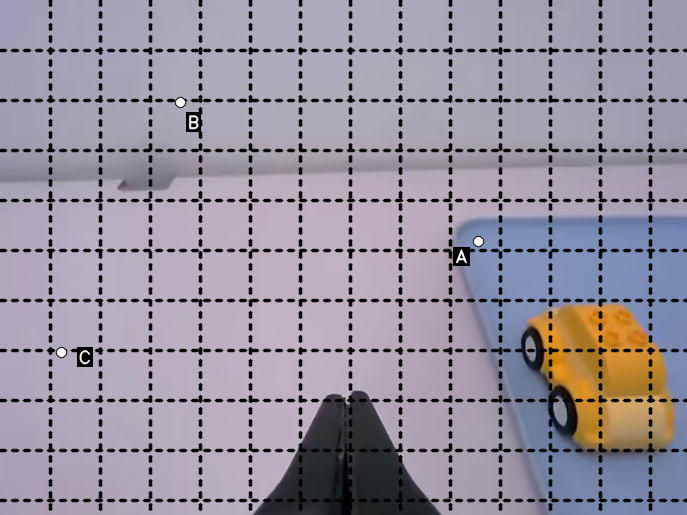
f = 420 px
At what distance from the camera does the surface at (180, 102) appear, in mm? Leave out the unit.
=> 511
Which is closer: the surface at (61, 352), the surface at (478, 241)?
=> surface at (61, 352)
